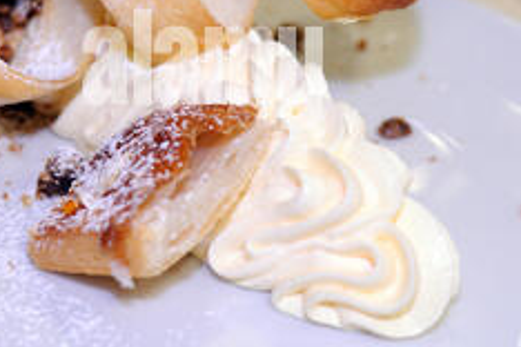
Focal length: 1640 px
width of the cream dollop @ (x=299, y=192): 4.8 cm
